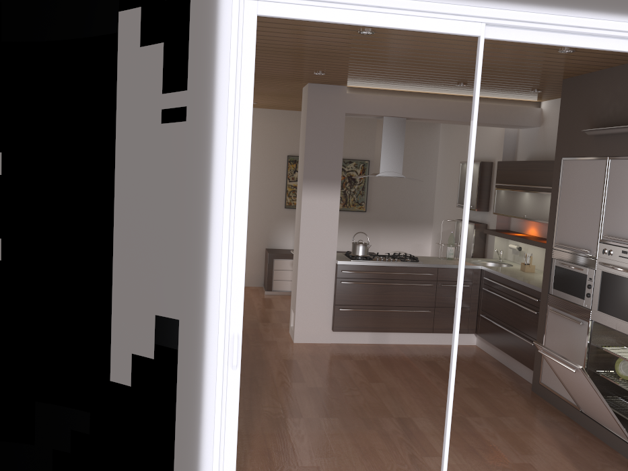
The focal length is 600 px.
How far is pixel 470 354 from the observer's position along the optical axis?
6.29m

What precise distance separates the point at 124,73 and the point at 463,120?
14.9 feet

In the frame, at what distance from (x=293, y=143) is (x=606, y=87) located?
5.17 m

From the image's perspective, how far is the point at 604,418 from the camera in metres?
4.23

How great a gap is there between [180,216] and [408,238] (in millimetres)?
7191

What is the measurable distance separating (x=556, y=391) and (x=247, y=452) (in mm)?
2679

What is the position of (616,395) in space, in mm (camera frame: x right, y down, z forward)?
(2336, 1238, 4649)

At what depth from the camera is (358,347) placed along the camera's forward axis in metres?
6.30

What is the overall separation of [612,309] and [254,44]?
3240mm

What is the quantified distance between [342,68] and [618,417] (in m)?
3.50

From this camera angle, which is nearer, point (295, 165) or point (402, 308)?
point (402, 308)

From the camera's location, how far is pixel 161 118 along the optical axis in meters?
2.53

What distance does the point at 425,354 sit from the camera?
6212 mm

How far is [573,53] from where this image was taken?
4.02 metres

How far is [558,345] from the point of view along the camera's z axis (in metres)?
4.96

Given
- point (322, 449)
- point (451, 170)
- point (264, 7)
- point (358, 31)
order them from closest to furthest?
point (264, 7), point (358, 31), point (322, 449), point (451, 170)

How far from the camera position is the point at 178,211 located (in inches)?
102

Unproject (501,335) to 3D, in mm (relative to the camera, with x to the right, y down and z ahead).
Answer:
(1869, 995, 5980)

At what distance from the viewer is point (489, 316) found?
625 cm

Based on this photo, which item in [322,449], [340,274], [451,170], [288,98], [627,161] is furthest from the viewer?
[451,170]

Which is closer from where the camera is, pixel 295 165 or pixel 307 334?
pixel 307 334

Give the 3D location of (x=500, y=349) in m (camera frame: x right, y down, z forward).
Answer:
(1.86, 1.14, 5.99)

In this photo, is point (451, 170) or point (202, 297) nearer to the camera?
point (202, 297)
